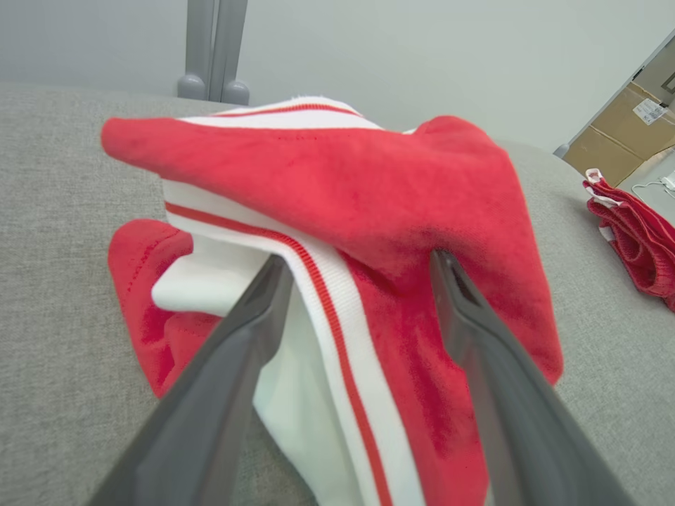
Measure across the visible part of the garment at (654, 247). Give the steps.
Physical size ≈ 6.2 cm
Opposite edges: (632, 278), (671, 225)
Apparent size = √((671 - 632)² + (278 - 225)²) = 66 px
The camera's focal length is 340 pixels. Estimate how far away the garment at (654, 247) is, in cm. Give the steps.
Distance = focal length × physical size / apparent size = 340 × 6.2 / 66 = 31.9 cm
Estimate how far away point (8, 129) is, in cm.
18.6
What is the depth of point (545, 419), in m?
0.058
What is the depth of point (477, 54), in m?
0.665
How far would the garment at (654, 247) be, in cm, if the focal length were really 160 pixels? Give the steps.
Distance = focal length × physical size / apparent size = 160 × 6.2 / 66 = 15.0 cm
